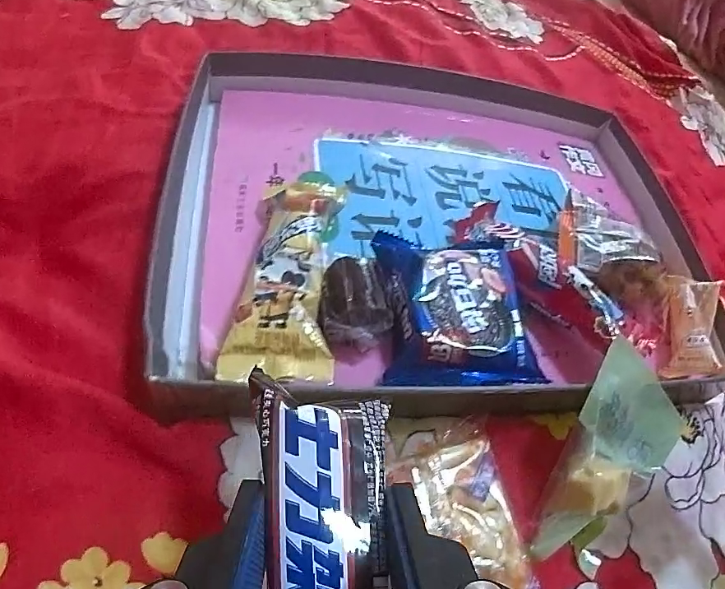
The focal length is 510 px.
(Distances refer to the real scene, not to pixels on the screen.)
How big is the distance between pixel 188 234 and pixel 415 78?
190 mm

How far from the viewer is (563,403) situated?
205 millimetres

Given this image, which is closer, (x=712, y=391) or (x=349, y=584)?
(x=349, y=584)

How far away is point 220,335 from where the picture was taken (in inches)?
7.91

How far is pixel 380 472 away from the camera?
0.12 meters

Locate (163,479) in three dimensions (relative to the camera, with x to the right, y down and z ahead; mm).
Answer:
(-72, 66, 165)

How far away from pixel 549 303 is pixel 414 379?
8.2 centimetres

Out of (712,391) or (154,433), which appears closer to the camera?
(154,433)

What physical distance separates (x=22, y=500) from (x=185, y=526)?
0.06 m

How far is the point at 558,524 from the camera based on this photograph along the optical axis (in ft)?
0.59

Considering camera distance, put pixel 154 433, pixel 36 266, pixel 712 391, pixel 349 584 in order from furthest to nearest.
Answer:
1. pixel 712 391
2. pixel 36 266
3. pixel 154 433
4. pixel 349 584

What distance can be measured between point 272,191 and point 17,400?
0.513ft

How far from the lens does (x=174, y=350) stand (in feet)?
0.61

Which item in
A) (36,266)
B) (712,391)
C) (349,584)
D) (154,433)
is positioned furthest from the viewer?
(712,391)

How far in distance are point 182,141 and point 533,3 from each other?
471 millimetres

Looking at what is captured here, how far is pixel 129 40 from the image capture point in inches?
12.61

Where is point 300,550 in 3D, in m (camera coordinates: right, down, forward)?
(-0.013, 0.055, 0.099)

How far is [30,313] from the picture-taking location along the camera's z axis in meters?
0.19

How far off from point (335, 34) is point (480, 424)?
31.4cm

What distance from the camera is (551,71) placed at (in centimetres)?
40.7

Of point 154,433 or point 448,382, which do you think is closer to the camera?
point 154,433

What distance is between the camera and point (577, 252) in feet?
0.83

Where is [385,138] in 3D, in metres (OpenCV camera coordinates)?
(0.015, -0.097, 0.304)
